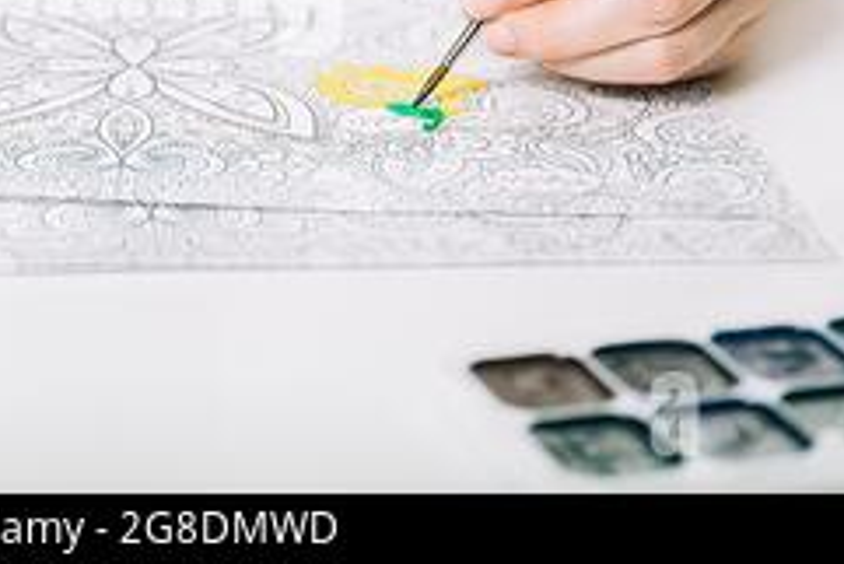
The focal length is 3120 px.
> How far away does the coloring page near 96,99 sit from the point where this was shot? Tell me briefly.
Looks like 74.7 cm.
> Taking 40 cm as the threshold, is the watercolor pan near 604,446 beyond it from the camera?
Yes
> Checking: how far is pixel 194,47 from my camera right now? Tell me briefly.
Looks like 78.7 cm.
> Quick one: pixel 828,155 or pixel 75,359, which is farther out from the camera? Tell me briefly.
Pixel 828,155, it's more distant.
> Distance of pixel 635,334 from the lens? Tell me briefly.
I'd estimate 64.3 cm.
